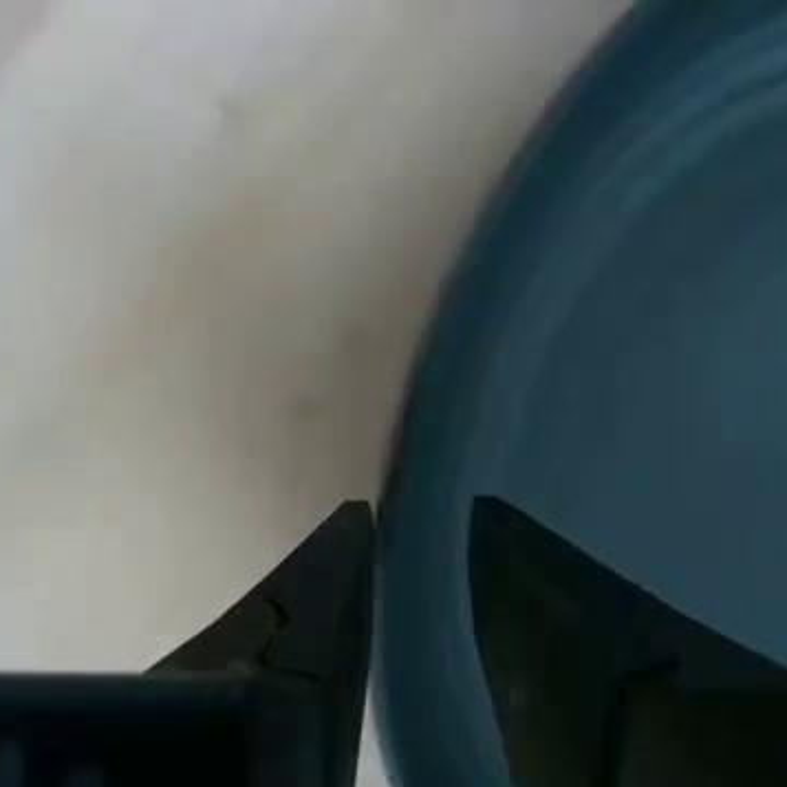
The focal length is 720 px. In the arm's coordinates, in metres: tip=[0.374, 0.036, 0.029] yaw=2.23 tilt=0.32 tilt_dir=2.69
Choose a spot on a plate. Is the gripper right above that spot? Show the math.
Plate: pixel (774, 331)
Where the gripper would land: (335, 459)
Error right in the image ≈ 0.091 m
Error up in the image ≈ 0.026 m
Image right, in the arm's axes = (cos(yaw), sin(yaw)) = (cos(2.23), sin(2.23)) = (-0.612, 0.790)
Image up, in the arm's axes = (-sin(yaw), cos(yaw)) = (-0.790, -0.612)
Move = error right × image right + error up × image up = 0.091 × (-0.612, 0.790) + 0.026 × (-0.790, -0.612) = (-0.076, 0.056) m
Goal = tip + move = (0.374, 0.036) + (-0.076, 0.056) = (0.298, 0.092) m
Distance to move = √((-0.076)² + 0.056²) = 0.094 m
Lined up (within 0.02 m)? 0.094 ≥ 0.02, so no
